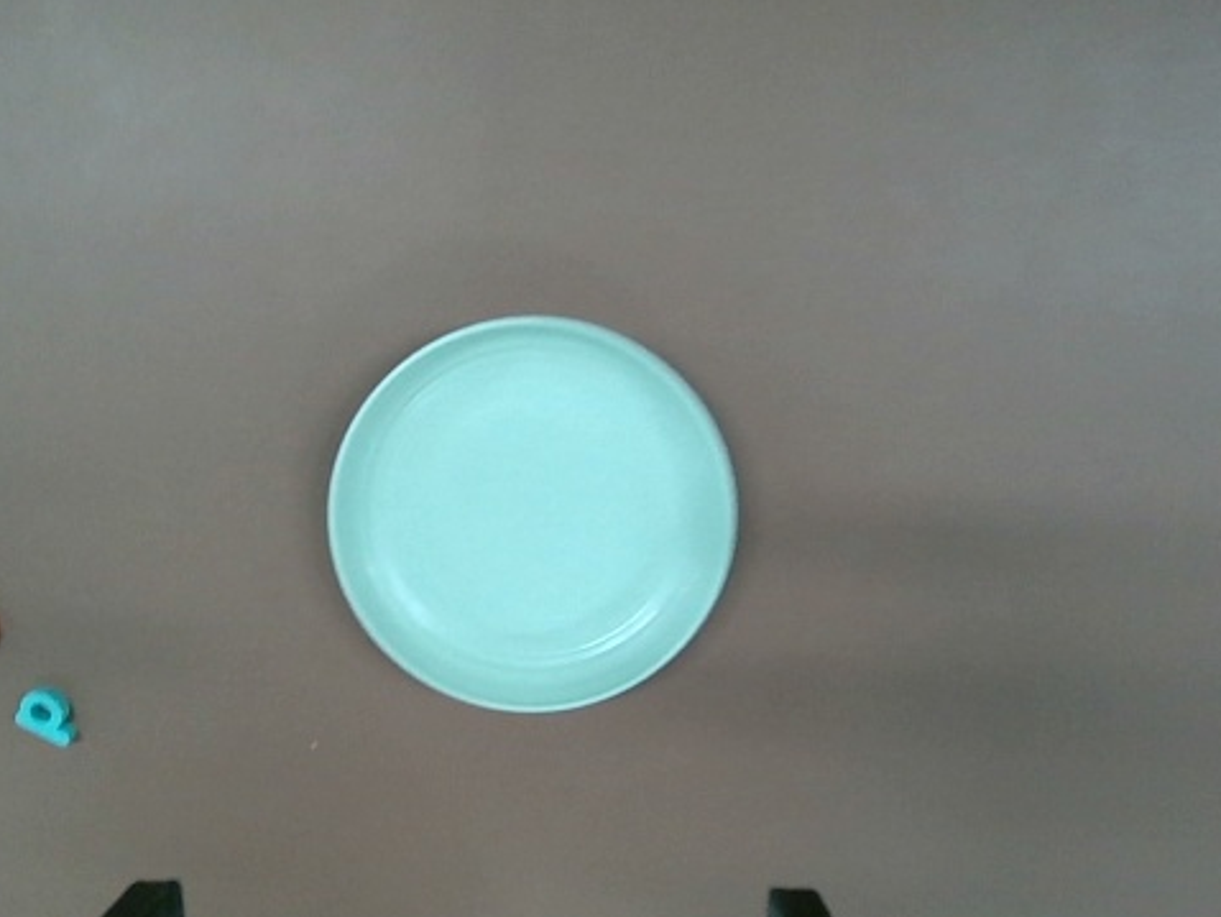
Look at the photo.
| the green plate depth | 0.502 m. |
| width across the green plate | 0.199 m. |
